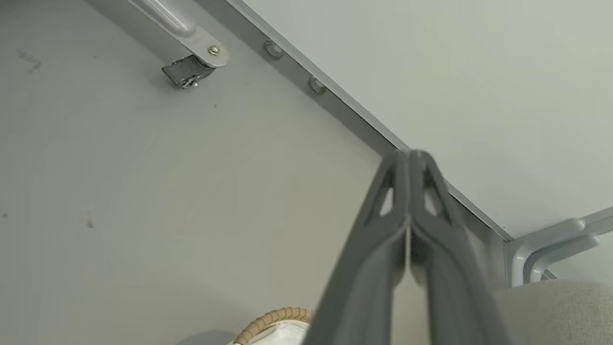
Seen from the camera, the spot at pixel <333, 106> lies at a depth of 0.804m.
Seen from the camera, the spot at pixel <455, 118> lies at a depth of 0.678m.
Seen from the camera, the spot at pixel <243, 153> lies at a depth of 0.641m.
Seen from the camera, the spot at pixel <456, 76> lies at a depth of 0.615m.
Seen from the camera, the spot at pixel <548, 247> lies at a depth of 0.850m.
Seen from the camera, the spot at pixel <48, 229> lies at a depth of 0.471m.
